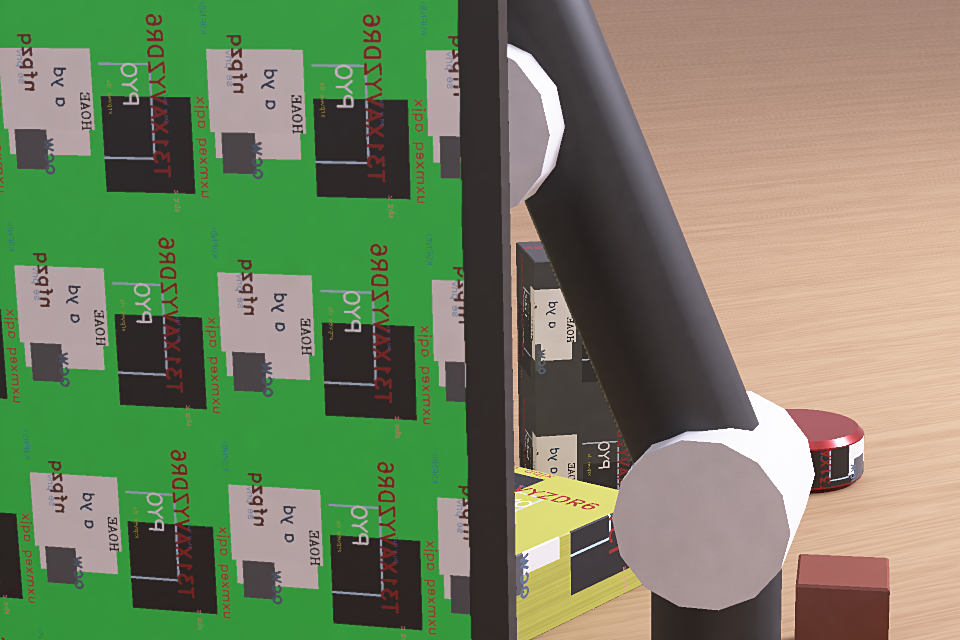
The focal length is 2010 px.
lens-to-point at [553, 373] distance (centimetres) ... 125.4
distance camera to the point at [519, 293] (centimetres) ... 129.3
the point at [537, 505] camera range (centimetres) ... 112.5
